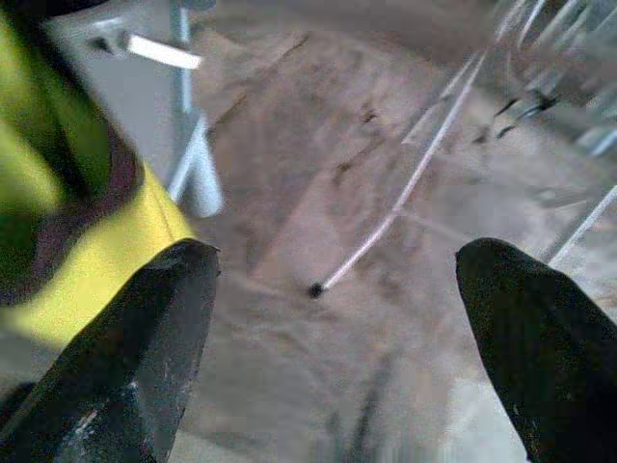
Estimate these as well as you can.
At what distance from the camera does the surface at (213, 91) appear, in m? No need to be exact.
1.06 metres
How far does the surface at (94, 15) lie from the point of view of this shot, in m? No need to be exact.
0.27 metres
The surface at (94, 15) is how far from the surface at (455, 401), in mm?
827 millimetres
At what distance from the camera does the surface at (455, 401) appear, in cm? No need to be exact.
77 centimetres
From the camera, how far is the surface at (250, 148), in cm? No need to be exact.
98 centimetres
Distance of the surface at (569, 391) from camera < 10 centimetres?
yes
